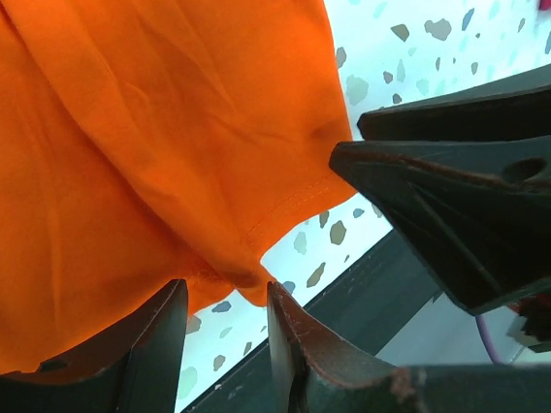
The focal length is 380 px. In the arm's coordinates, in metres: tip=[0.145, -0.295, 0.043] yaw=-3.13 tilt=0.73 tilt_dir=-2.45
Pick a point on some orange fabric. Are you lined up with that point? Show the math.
Orange fabric: at (131, 140)
Going straight down, the gripper lands at: (197, 263)
Offset right in the image: about -0.026 m
Offset up in the image: about 0.057 m
Image right, in the arm's axes = (cos(yaw), sin(yaw)) = (cos(-3.13), sin(-3.13)) = (-1.000, -0.012)
Image up, in the arm's axes = (-sin(yaw), cos(yaw)) = (0.012, -1.000)
Move = offset right * image right + offset up * image up = -0.026 * (-1.000, -0.012) + 0.057 * (0.012, -1.000) = (0.027, -0.057) m
New position = tip + move = (0.145, -0.295) + (0.027, -0.057) = (0.172, -0.352) m
Length of the move = sqrt(0.027^2 + (-0.057)^2) = 0.063 m
Lined up (within 0.02 m)? 0.063 >= 0.02, so no
